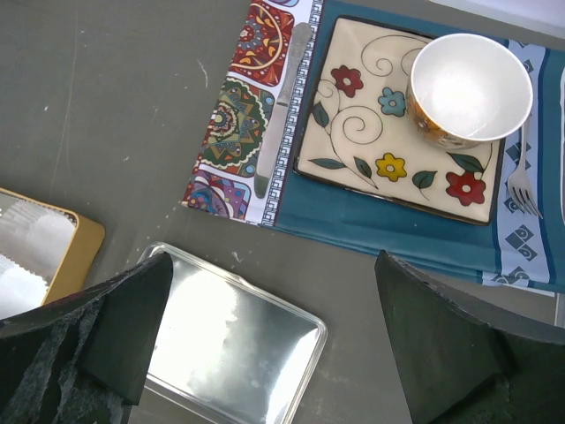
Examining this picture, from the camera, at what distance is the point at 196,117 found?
38.6 centimetres

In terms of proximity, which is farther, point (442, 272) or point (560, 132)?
point (560, 132)

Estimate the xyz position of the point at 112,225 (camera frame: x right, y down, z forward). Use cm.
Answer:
(-17.3, 1.1, 35.1)

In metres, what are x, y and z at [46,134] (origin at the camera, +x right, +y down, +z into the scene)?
(-0.258, -0.088, 0.374)

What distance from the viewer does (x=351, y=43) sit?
0.398 m

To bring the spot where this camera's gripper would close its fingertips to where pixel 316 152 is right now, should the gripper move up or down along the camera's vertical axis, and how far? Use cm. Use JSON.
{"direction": "up", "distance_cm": 8.6}

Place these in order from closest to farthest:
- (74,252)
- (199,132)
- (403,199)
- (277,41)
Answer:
(74,252) < (403,199) < (199,132) < (277,41)

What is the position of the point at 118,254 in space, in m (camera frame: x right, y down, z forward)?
(-0.163, 0.040, 0.344)

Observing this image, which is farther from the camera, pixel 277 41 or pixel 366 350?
pixel 277 41

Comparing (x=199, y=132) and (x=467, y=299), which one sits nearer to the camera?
(x=467, y=299)

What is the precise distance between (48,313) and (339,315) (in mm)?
288

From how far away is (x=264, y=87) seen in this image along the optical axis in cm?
39.2

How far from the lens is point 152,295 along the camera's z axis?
0.415 feet

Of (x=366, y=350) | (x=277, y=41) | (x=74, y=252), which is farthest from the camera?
(x=277, y=41)

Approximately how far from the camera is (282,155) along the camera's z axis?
0.374m

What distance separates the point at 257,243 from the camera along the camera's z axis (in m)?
0.352

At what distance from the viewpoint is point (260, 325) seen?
1.087 ft

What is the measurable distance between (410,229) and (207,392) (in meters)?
0.254

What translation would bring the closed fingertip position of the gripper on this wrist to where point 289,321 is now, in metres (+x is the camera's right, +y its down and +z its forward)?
(0.010, 0.082, 0.184)

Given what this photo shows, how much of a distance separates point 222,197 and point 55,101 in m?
0.226

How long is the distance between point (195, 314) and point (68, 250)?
125mm

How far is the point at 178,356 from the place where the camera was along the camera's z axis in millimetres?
321

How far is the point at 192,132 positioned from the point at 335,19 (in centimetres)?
21.5

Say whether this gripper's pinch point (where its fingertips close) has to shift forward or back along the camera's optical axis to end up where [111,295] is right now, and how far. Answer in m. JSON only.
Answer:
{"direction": "back", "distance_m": 0.053}

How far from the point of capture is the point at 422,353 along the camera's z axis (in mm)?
104

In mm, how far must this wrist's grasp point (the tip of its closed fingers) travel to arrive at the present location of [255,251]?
203

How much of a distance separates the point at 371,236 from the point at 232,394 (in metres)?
0.202
